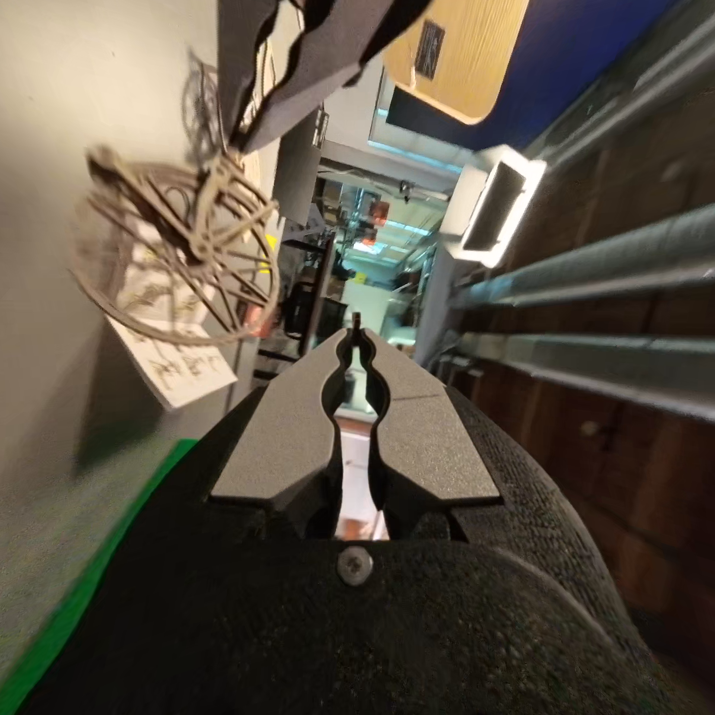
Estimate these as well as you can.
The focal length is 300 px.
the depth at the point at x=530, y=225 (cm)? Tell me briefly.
413 cm.
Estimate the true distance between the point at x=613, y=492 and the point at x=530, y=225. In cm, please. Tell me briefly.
It's about 338 cm.
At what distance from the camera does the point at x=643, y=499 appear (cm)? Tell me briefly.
Roughly 209 cm.
